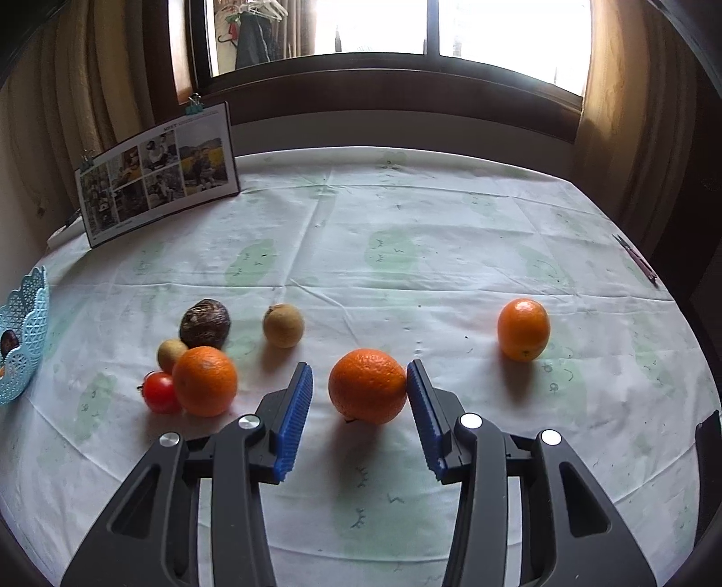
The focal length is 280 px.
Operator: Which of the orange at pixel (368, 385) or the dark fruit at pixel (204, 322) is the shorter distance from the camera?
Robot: The orange.
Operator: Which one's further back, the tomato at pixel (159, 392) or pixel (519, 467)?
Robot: The tomato at pixel (159, 392).
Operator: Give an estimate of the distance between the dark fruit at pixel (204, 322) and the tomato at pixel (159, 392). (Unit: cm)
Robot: 5.5cm.
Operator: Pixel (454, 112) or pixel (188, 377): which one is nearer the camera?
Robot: Pixel (188, 377).
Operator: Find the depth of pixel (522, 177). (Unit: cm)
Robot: 37.8cm.
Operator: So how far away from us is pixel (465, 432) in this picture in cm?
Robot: 7.0cm.
